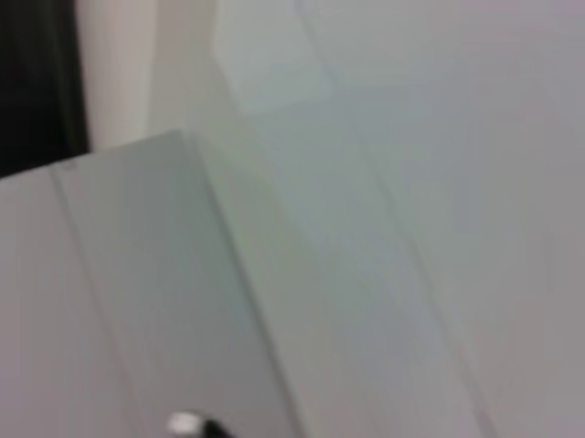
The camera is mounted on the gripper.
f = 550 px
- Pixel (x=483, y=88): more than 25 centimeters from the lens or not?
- yes
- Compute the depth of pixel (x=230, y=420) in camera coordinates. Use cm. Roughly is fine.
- 140 centimeters
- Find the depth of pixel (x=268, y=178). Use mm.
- 1128 millimeters
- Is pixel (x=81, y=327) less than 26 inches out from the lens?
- no
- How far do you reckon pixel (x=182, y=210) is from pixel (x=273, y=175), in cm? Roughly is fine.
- 50 centimeters
